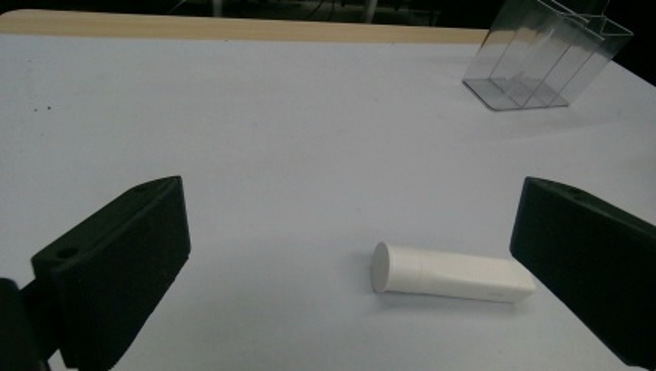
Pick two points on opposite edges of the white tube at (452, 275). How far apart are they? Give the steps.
True size ≈ 2.5 cm
Opposite edges: (450, 297), (454, 254)
Size in the image = √((454 - 450)² + (297 - 254)²) = 43 px
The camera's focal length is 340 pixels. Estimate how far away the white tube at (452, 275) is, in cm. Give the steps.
Distance = focal length · true size / size in the image = 340 · 2.5 / 43 = 19.8 cm
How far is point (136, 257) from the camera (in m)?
0.068
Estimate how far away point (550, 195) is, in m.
0.080
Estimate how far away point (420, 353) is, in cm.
17.2
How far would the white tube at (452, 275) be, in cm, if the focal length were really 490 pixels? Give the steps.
Distance = focal length · true size / size in the image = 490 · 2.5 / 43 = 28.5 cm
